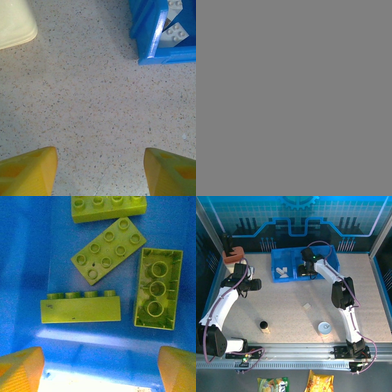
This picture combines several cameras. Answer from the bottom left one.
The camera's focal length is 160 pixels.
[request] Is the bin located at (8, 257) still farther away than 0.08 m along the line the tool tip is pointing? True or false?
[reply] false
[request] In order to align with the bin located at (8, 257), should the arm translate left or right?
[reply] left
